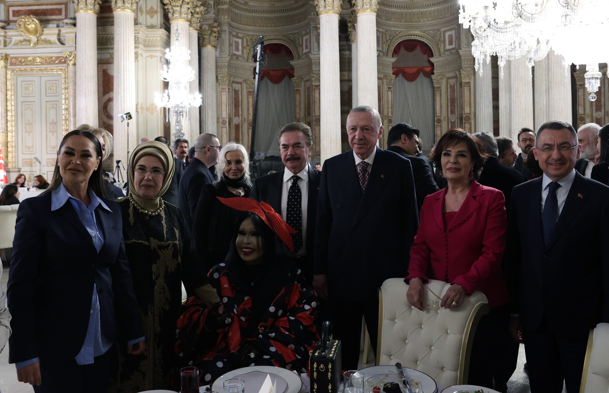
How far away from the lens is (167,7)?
11258mm

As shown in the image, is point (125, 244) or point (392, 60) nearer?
point (125, 244)

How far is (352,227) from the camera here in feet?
8.76

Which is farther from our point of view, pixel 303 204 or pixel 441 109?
pixel 441 109

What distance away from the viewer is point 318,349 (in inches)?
59.1

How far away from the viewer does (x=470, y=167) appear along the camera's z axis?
2.44 metres

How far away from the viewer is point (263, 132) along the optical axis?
48.7ft

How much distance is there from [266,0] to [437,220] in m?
13.5

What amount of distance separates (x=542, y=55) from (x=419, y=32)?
753 cm

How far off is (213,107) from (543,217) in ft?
40.0

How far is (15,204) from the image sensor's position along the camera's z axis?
6.62 m

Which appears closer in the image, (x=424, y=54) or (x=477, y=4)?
(x=477, y=4)

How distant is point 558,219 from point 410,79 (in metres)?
12.9

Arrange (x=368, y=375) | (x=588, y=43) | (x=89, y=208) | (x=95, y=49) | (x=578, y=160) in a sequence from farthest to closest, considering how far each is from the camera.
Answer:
(x=95, y=49), (x=588, y=43), (x=578, y=160), (x=89, y=208), (x=368, y=375)

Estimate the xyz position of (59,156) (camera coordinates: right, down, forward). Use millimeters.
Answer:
(-1042, -172, 2021)

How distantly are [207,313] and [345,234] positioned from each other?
0.86 m

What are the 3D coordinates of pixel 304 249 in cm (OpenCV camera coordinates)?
(0, 34, 301)

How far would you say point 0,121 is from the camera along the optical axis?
36.2 feet

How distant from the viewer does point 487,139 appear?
369 centimetres

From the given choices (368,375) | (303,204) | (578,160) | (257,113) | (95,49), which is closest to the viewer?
(368,375)

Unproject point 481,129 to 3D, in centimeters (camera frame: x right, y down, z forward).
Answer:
(442, -167, 1187)

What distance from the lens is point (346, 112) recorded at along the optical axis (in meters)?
14.4

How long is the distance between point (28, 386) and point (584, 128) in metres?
4.58
